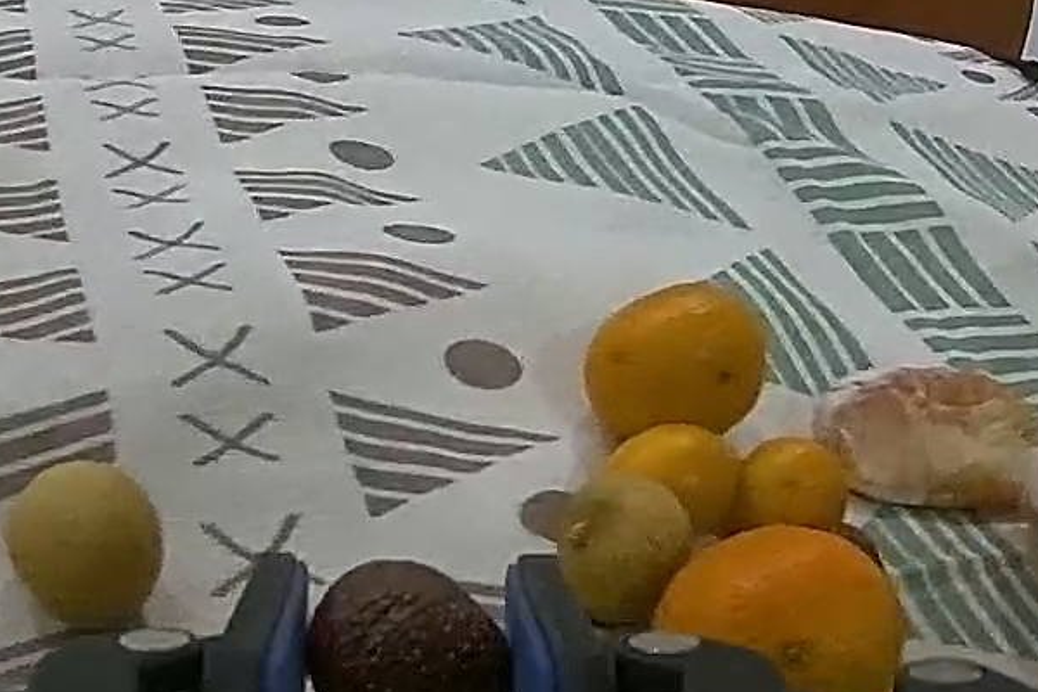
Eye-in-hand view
(1) To find the yellow fruit at <680, 353> in the image after spotting the yellow-green fruit at <83, 542>, should I look left or right?
Solution: right
(2) Reading the image from its top edge downward, does the yellow fruit at <680, 353> come before the dark brown round fruit at <410, 666>?
Solution: yes
(3) From which side of the photo should a sideways-moving cover start so that the yellow fruit at <680, 353> stays visible longer than the dark brown round fruit at <410, 666>, left or right?
Solution: left
(4) To drag the dark brown round fruit at <410, 666> away from the yellow-green fruit at <83, 542>, should I pull it rightward in the picture?
Solution: yes
